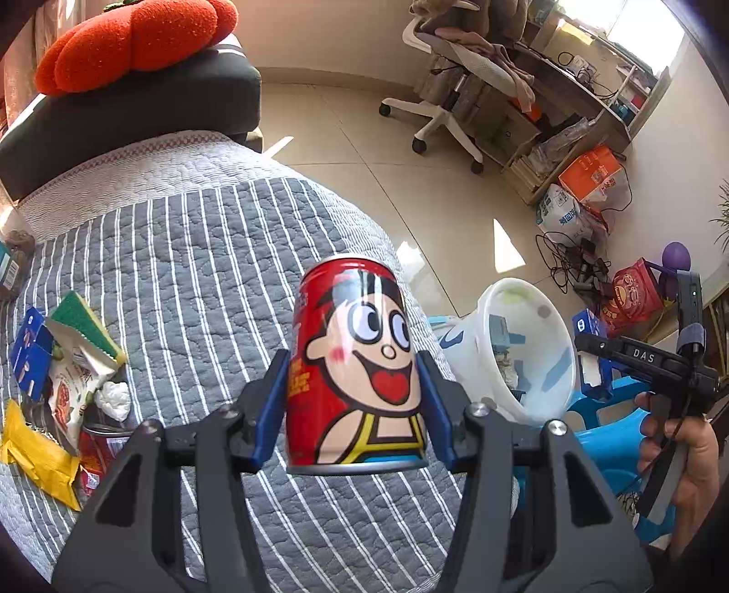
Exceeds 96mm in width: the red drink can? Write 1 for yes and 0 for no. 0
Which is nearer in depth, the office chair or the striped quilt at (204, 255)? Should be the striped quilt.
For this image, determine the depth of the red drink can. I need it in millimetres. Depth: 91mm.
